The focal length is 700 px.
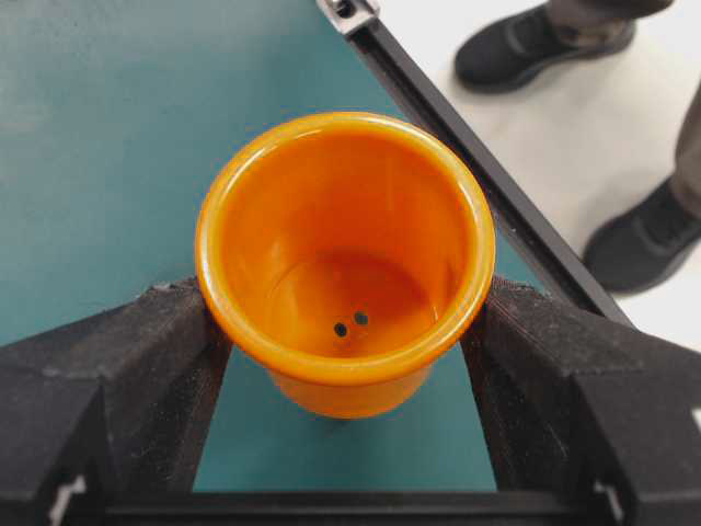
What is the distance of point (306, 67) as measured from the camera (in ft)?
0.774

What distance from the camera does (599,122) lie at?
0.930 m

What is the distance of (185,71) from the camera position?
0.234m

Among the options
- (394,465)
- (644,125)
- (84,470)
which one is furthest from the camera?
(644,125)

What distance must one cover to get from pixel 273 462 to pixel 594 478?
0.388ft

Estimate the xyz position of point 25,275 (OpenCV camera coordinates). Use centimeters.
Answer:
(-9.4, 0.5, 20.9)

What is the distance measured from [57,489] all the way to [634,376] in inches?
3.05

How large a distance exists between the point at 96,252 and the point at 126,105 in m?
0.052

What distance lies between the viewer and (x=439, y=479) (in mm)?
195

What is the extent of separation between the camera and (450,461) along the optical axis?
0.646ft

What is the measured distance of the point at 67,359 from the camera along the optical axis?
10.1 centimetres

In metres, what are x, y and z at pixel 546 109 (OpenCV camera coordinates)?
(0.280, -0.201, 0.938)

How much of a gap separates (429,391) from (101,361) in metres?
0.121

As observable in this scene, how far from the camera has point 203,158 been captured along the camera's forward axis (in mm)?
224

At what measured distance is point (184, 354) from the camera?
0.129 metres

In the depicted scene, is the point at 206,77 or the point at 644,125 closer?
the point at 206,77

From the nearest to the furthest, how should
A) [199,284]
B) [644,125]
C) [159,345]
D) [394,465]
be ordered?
1. [159,345]
2. [199,284]
3. [394,465]
4. [644,125]

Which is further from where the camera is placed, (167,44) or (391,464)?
(167,44)

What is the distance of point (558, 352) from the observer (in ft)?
0.347

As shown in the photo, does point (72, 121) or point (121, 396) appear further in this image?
point (72, 121)

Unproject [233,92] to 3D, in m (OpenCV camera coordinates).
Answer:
(-0.035, -0.055, 0.232)

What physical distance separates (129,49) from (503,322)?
6.70 inches

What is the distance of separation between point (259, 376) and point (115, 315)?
0.283 ft
